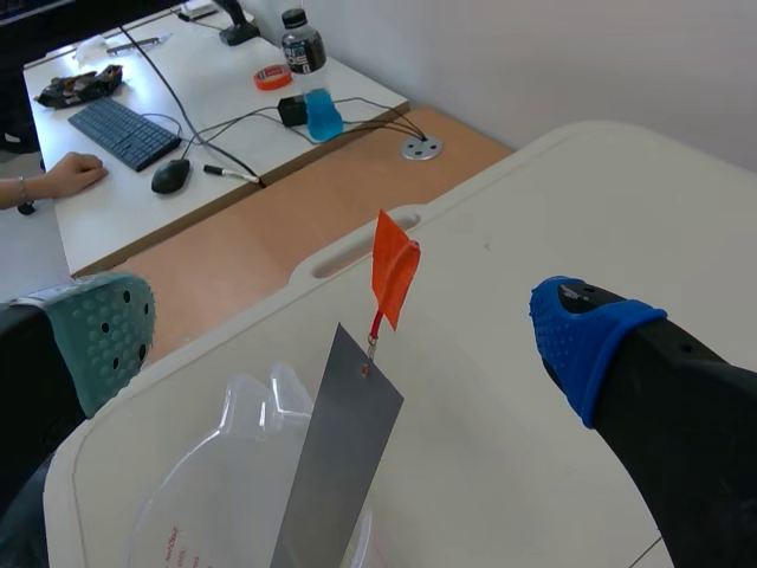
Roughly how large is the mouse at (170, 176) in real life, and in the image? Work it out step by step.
True size ≈ 5.9 cm
Edge pixels: (154, 176), (187, 176)
Size in pixels = 187 − 154 = 33 px
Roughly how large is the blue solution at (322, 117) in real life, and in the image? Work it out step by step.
True size ≈ 9.0 cm
Edge pixels: (309, 92), (332, 137)
Size in pixels = √((332 − 309)² + (137 − 92)²) = 51 px
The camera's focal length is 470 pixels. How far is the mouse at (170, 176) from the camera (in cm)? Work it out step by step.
Distance from the camera = focal length × true size ÷ size in pixels = 470 × 5.9 ÷ 33 = 84.0 cm
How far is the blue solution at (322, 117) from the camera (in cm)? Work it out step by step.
Distance from the camera = focal length × true size ÷ size in pixels = 470 × 9.0 ÷ 51 = 82.9 cm
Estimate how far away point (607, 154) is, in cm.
40.1
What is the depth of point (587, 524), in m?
0.228
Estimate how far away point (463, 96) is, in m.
0.817
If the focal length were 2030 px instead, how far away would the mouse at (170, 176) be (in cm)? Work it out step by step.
Distance from the camera = focal length × true size ÷ size in pixels = 2030 × 5.9 ÷ 33 = 362.9 cm
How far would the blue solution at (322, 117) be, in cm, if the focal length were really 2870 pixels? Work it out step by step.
Distance from the camera = focal length × true size ÷ size in pixels = 2870 × 9.0 ÷ 51 = 506.5 cm
